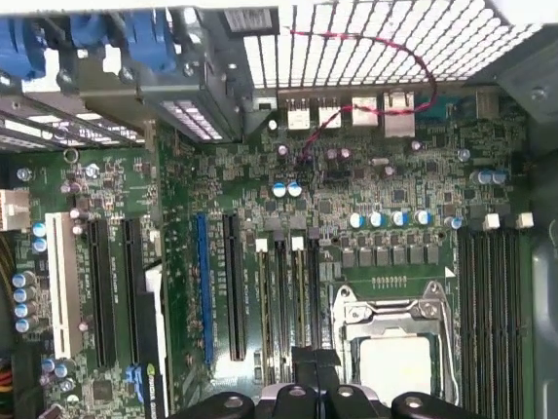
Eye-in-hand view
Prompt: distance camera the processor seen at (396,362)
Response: roughly 23.1 cm

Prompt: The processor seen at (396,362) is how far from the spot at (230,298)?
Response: roughly 10.9 cm

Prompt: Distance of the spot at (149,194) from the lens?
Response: roughly 23.8 cm

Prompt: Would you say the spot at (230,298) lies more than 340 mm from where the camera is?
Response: no

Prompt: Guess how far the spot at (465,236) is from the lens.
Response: roughly 23.4 cm

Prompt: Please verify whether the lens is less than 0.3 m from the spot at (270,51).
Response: yes

